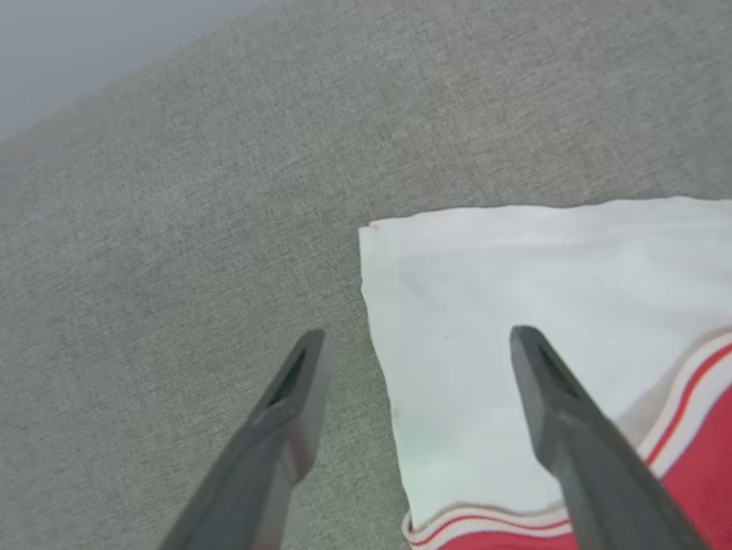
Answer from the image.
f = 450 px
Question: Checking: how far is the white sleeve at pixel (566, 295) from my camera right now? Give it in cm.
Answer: 16.9 cm

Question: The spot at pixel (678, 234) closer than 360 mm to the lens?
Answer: Yep

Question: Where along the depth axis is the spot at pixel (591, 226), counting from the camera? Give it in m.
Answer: 0.173 m

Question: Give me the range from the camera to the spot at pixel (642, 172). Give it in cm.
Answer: 17.6 cm

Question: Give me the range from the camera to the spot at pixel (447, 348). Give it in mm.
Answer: 178 mm

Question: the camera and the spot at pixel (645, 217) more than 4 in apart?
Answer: Yep

